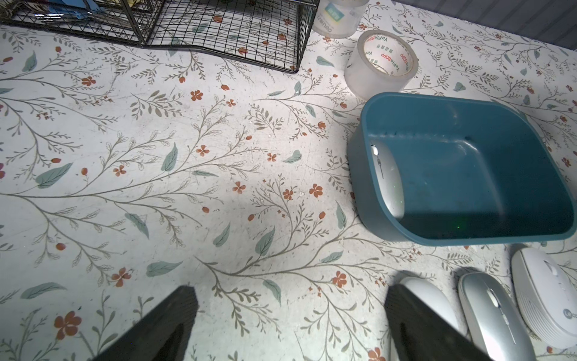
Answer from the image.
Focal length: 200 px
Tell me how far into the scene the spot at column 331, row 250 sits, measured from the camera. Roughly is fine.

227 mm.

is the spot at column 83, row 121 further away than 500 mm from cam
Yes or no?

No.

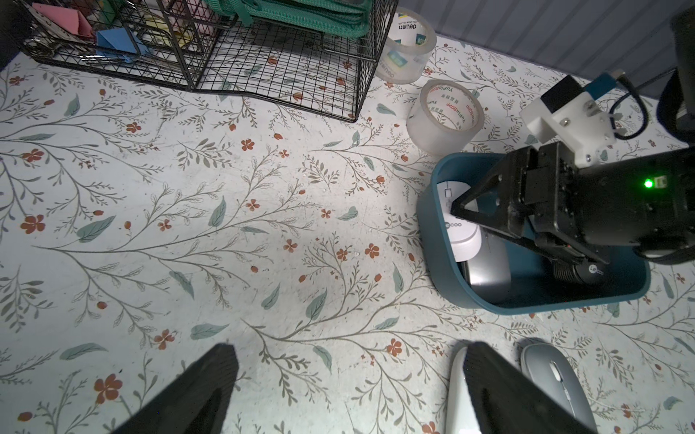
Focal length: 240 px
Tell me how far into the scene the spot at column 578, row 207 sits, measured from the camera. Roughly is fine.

178 mm.

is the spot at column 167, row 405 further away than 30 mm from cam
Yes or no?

Yes.

